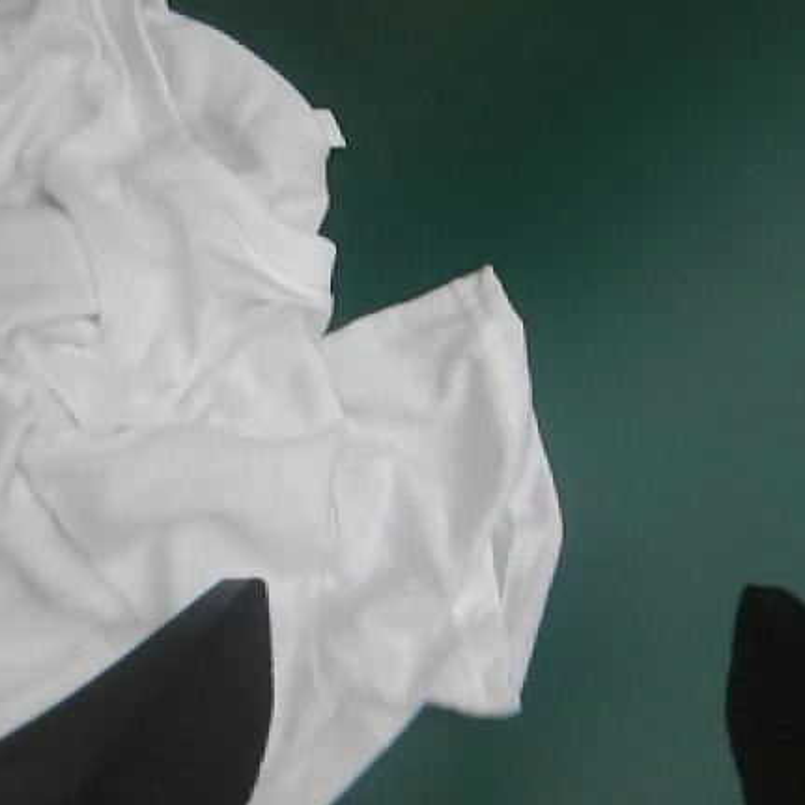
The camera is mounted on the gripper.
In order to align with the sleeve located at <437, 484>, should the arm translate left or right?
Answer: Confirmed: left.
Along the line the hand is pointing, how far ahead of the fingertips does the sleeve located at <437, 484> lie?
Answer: 20.2 centimetres in the pointing direction.
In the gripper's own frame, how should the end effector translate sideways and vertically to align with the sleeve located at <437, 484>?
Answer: It's 2.2 centimetres left and 7.3 centimetres down in the gripper's frame.
